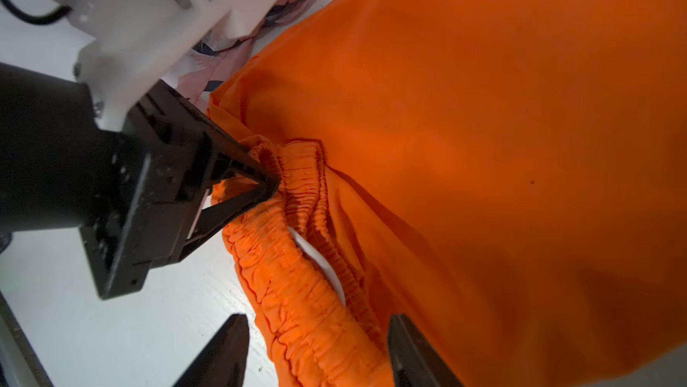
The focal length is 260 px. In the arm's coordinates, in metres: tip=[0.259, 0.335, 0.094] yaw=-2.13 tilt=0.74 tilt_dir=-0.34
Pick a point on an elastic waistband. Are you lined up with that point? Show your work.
Elastic waistband: pixel (305, 269)
Going straight down, the gripper lands at: (334, 302)
Error right in the image ≈ -0.017 m
Error up in the image ≈ 0.015 m
Image right, in the arm's axes = (cos(yaw), sin(yaw)) = (cos(-2.13), sin(-2.13)) = (-0.531, -0.848)
Image up, in the arm's axes = (-sin(yaw), cos(yaw)) = (0.848, -0.531)
Move = error right × image right + error up × image up = -0.017 × (-0.531, -0.848) + 0.015 × (0.848, -0.531) = (0.022, 0.006) m
Target = tip + move = (0.259, 0.335) + (0.022, 0.006) = (0.281, 0.341) m
Distance to move = √(0.022² + 0.006²) = 0.023 m
Lined up (within 0.02 m)? 0.023 ≥ 0.02, so no
